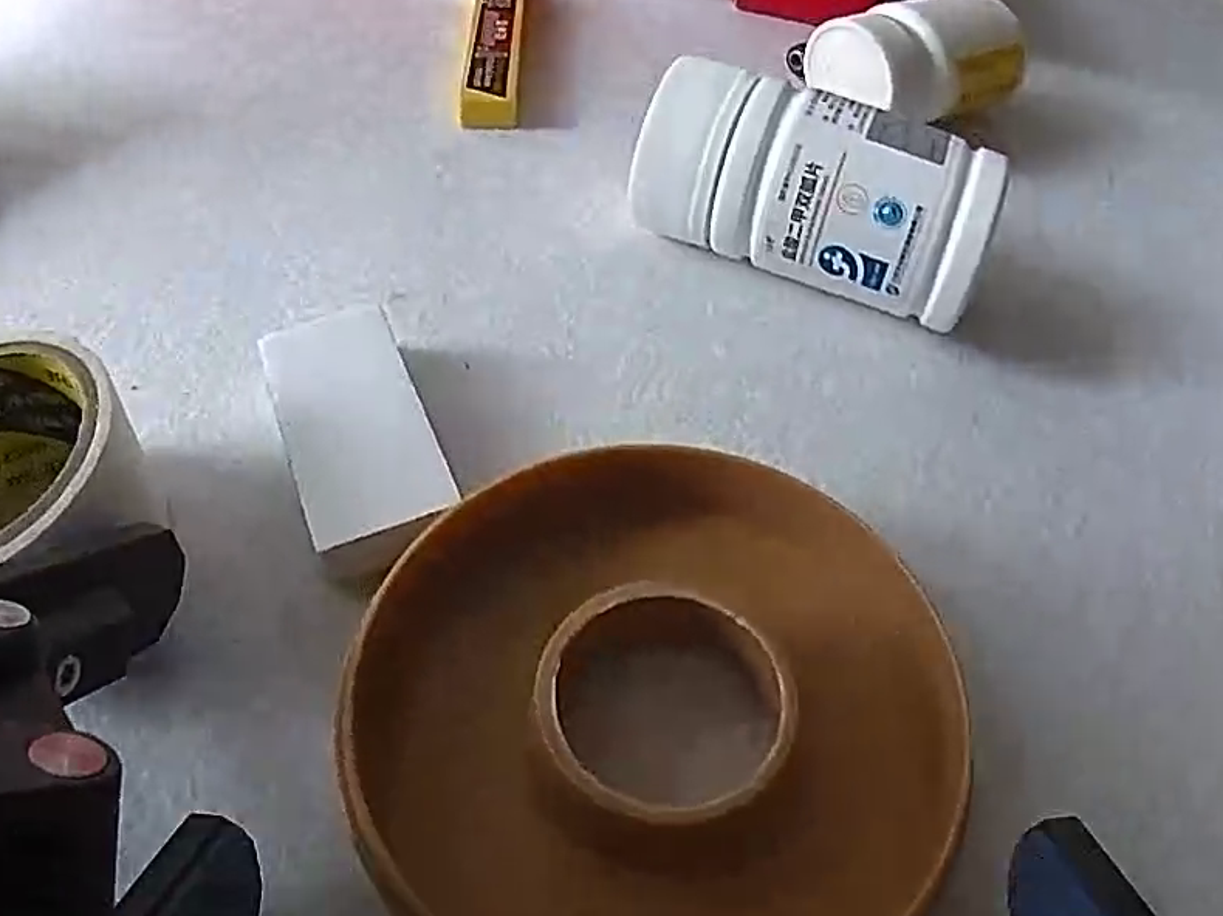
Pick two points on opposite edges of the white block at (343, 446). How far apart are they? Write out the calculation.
Actual size ≈ 2.3 cm
Opposite edges: (290, 467), (426, 415)
Size in pixels = √((426 − 290)² + (467 − 415)²) = 146 px
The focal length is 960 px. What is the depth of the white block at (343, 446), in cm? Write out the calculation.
Distance = focal length × actual size / size in pixels = 960 × 2.3 / 146 = 15.1 cm
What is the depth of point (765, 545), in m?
0.137
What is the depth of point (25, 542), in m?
0.106
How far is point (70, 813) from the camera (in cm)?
6.6
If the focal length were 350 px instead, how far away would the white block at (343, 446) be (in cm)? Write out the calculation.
Distance = focal length × actual size / size in pixels = 350 × 2.3 / 146 = 5.5 cm
